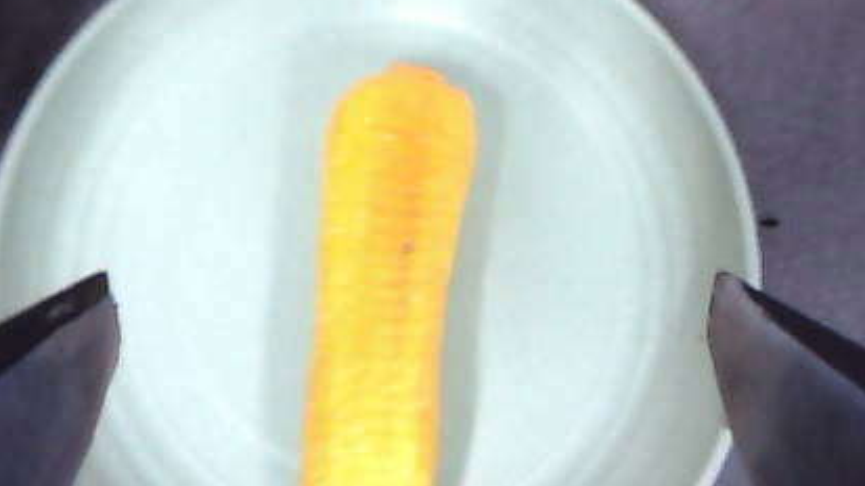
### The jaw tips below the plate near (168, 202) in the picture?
yes

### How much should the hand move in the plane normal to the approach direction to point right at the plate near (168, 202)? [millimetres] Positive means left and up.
[69, -48]

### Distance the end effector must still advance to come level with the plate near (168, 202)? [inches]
4.9

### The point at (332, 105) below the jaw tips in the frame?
no

